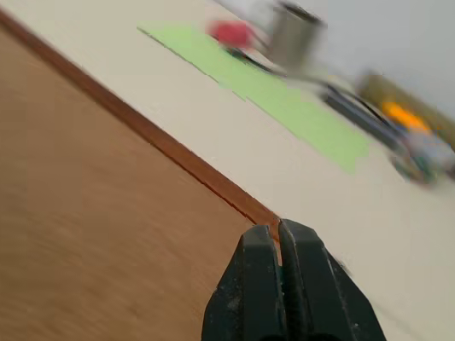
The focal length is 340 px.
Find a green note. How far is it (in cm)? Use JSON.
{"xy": [312, 123], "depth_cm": 41.1}
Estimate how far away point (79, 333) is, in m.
0.134
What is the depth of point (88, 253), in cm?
16.1
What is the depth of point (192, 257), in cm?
18.2
